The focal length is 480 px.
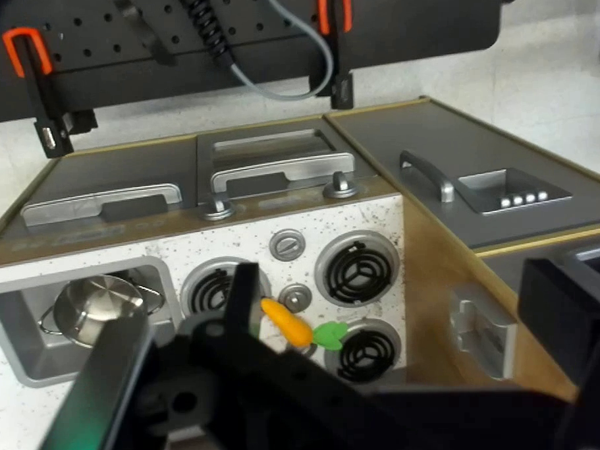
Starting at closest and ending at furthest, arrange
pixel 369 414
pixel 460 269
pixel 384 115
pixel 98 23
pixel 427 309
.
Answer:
pixel 369 414 → pixel 98 23 → pixel 460 269 → pixel 427 309 → pixel 384 115

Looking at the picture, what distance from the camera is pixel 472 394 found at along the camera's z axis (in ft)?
0.297

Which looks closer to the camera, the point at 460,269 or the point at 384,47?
the point at 384,47

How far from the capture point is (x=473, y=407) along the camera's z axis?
87mm

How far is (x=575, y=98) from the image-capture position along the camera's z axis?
1.272 meters

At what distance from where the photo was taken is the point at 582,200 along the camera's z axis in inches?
24.29

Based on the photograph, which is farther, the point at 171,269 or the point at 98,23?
the point at 171,269

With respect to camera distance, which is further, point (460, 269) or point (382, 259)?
point (382, 259)

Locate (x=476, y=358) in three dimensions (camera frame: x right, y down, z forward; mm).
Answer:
(187, 141, 509)

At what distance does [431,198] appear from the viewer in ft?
2.186

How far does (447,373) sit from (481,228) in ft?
0.678

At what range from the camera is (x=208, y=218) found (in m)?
0.690

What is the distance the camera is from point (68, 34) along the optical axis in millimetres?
409

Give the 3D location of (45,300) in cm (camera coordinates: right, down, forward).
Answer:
(-37.6, 11.1, 72.3)

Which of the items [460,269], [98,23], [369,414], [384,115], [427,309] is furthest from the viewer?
[384,115]

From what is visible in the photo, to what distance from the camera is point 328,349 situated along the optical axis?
0.764 m

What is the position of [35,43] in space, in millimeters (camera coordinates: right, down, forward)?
(-220, -151, 407)

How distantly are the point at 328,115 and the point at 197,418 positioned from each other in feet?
3.491

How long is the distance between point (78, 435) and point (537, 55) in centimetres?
136.6

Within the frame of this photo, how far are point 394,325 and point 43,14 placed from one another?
24.65 inches

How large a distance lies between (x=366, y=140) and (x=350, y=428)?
0.894 meters

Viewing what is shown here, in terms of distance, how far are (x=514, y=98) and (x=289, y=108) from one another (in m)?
0.589

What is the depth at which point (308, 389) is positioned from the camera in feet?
0.284
